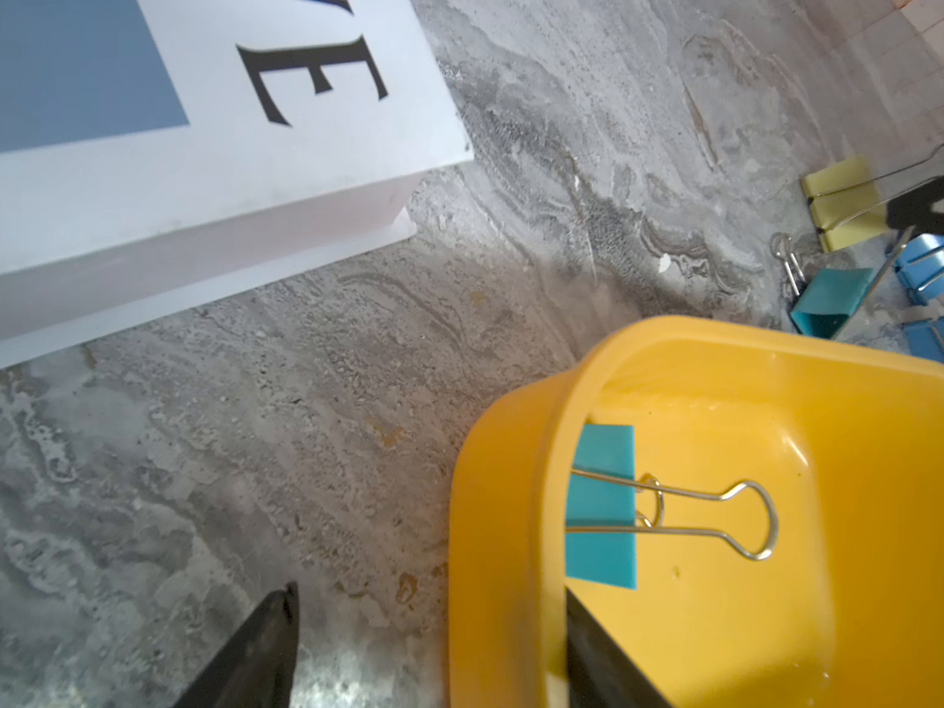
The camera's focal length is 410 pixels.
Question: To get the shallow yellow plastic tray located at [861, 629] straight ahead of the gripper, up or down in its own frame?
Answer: For pointing at the shallow yellow plastic tray located at [861, 629], the required vertical shift in gripper coordinates is down.

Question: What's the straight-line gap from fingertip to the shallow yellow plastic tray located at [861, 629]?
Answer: About 0.240 metres from the shallow yellow plastic tray located at [861, 629].

